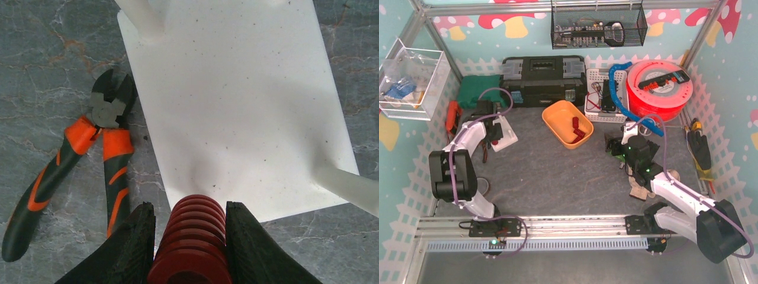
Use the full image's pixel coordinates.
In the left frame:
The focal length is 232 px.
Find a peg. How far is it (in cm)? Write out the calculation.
Location: (349, 185)
Edge pixels: (343, 198), (354, 174)
Size in pixels = √((354 − 343)² + (198 − 174)²) = 26 px
True size ≈ 1.3 cm
Depth = focal length × true size / size in pixels = 232 × 1.3 / 26 = 11.6 cm
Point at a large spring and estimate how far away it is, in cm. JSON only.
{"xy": [192, 249], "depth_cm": 7.4}
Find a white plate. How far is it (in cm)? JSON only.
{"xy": [237, 106], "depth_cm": 14.9}
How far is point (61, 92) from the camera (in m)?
0.176
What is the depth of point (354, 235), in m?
0.158
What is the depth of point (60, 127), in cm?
17.8
